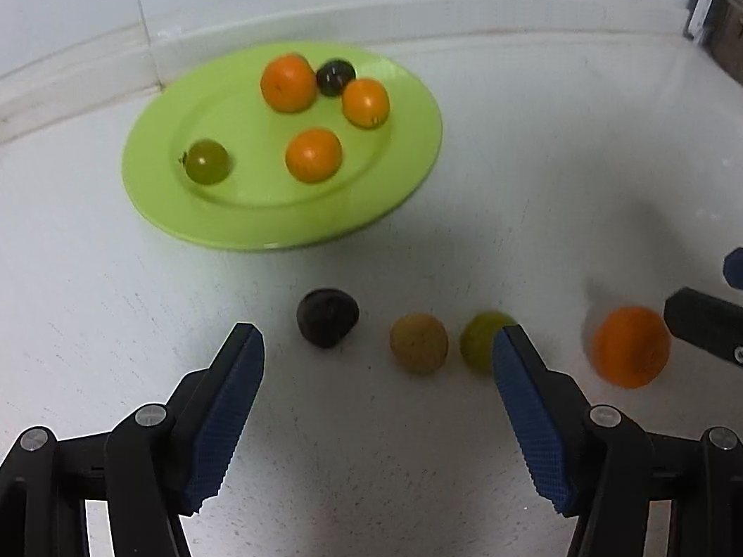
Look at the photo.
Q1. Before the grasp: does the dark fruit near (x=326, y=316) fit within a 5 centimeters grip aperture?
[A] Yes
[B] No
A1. [A]

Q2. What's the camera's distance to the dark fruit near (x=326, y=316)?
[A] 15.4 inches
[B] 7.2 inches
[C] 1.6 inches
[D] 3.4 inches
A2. [B]

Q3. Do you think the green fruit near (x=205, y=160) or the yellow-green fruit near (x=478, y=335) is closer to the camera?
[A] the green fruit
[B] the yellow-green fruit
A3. [B]

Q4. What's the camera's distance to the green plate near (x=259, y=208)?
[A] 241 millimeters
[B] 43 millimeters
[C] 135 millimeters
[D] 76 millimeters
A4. [A]

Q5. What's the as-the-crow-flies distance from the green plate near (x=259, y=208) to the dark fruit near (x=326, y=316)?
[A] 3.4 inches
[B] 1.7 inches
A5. [A]

